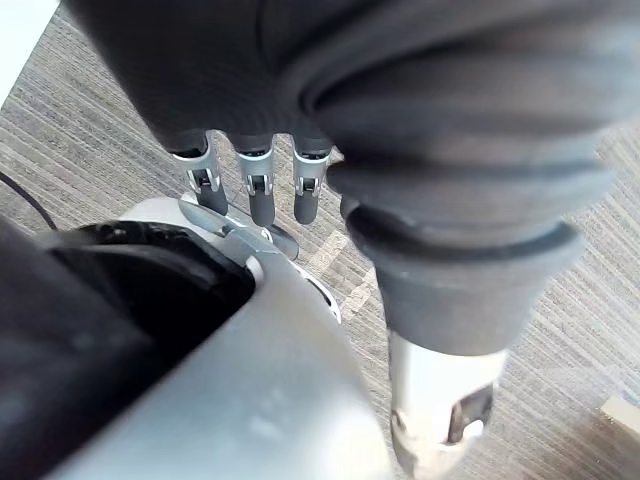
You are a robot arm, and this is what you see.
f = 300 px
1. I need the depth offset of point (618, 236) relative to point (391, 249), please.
That's about 24.7 inches.
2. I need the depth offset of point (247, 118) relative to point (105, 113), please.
That's about -20.9 inches.
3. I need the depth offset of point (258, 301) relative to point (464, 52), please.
That's about 1.9 inches.
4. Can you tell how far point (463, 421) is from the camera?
3.7 inches or so.
